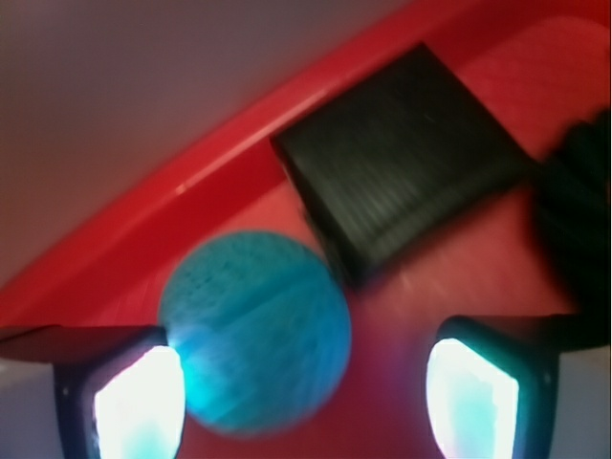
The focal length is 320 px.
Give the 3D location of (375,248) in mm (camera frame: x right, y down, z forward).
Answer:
(22, 4, 81)

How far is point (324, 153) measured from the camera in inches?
3.50

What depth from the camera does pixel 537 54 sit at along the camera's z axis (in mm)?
99

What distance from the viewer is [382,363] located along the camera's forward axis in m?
0.09

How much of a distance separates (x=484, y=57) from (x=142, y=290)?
14.4 centimetres

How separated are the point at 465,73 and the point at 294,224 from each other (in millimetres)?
78

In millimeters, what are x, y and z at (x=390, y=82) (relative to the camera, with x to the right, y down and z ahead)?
(29, -44, 90)

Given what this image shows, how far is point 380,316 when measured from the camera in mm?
92

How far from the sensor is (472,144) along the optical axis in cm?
8.1

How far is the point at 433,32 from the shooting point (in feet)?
0.32

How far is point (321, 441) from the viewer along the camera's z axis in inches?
3.47

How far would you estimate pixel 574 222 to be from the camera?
8.0 cm

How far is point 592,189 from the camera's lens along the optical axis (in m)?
0.08

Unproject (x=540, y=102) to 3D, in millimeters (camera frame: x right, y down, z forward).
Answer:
(82, -43, 95)

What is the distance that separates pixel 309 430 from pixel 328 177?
0.07 m

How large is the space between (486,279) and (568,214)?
0.094 feet

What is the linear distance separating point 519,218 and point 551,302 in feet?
0.08

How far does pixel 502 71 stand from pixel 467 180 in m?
0.05
